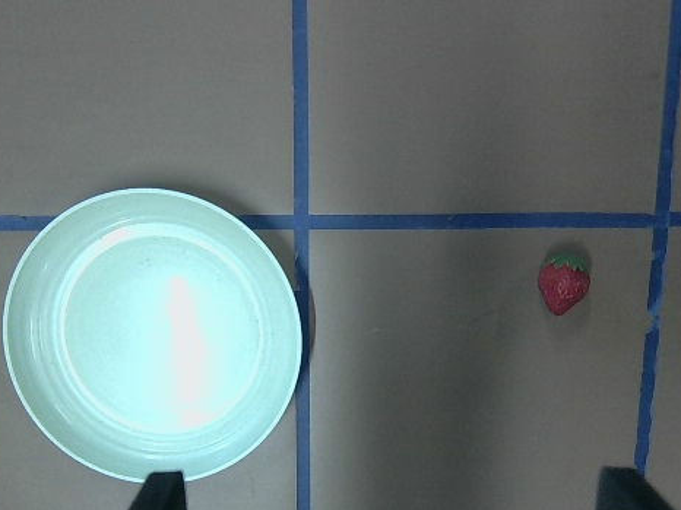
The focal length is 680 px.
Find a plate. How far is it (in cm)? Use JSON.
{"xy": [155, 341], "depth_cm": 46.9}
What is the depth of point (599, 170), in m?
0.447
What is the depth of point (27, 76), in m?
0.445
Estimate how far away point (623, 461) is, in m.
0.484
